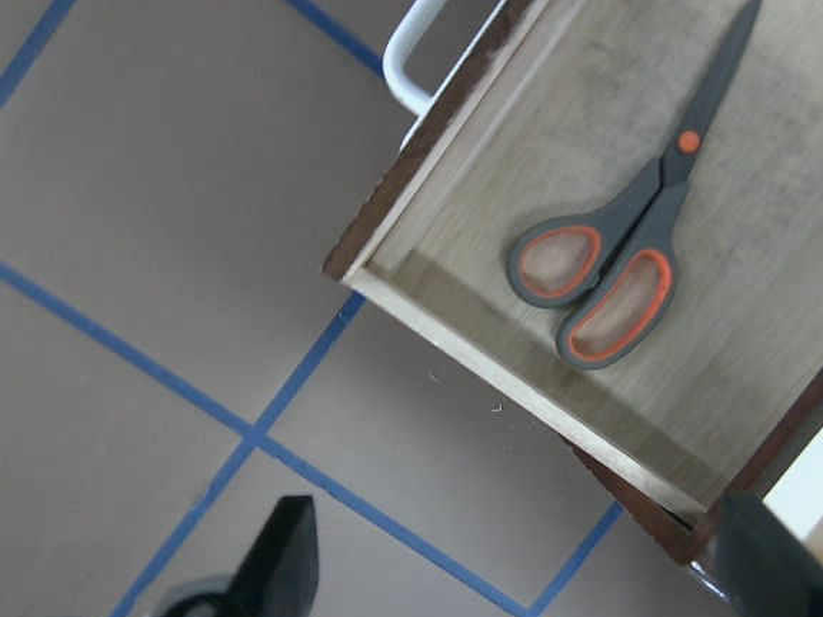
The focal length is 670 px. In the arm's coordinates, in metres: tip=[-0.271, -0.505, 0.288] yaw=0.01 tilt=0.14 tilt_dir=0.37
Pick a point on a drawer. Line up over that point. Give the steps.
Drawer: pixel (569, 92)
Spot straight below the gripper: (439, 331)
Offset right in the image ≈ 0.059 m
Offset up in the image ≈ 0.130 m
Image right, in the arm's axes = (cos(yaw), sin(yaw)) = (cos(0.01), sin(0.01)) = (1.000, 0.010)
Image up, in the arm's axes = (-sin(yaw), cos(yaw)) = (-0.010, 1.000)
Move = offset right * image right + offset up * image up = 0.059 * (1.000, 0.010) + 0.130 * (-0.010, 1.000) = (0.058, 0.131) m
Target = tip + move = (-0.271, -0.505) + (0.058, 0.131) = (-0.213, -0.374) m
Distance to move = sqrt(0.058^2 + 0.131^2) = 0.143 m
Lined up before moving (within 0.02 m)? 0.143 >= 0.02, so no
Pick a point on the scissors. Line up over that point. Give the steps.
Scissors: pixel (610, 252)
Spot straight below the gripper: (439, 331)
Offset right in the image ≈ 0.076 m
Offset up in the image ≈ 0.054 m
Image right, in the arm's axes = (cos(yaw), sin(yaw)) = (cos(0.01), sin(0.01)) = (1.000, 0.010)
Image up, in the arm's axes = (-sin(yaw), cos(yaw)) = (-0.010, 1.000)
Move = offset right * image right + offset up * image up = 0.076 * (1.000, 0.010) + 0.054 * (-0.010, 1.000) = (0.075, 0.055) m
Target = tip + move = (-0.271, -0.505) + (0.075, 0.055) = (-0.196, -0.450) m
Distance to move = sqrt(0.075^2 + 0.055^2) = 0.093 m
Lined up before moving (within 0.02 m)? 0.093 >= 0.02, so no
